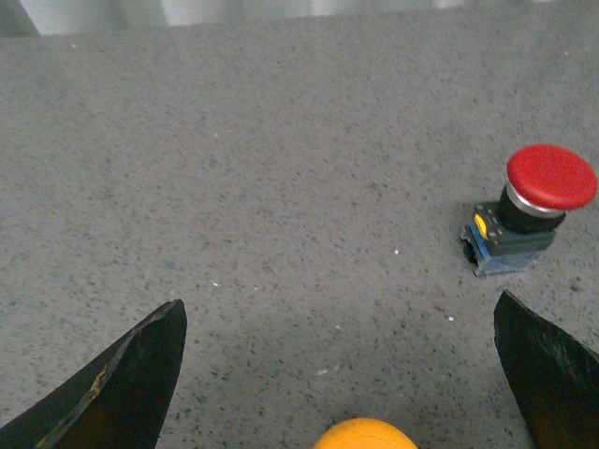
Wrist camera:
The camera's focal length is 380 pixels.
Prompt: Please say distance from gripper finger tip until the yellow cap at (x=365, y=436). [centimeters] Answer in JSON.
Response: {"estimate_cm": 4.8}

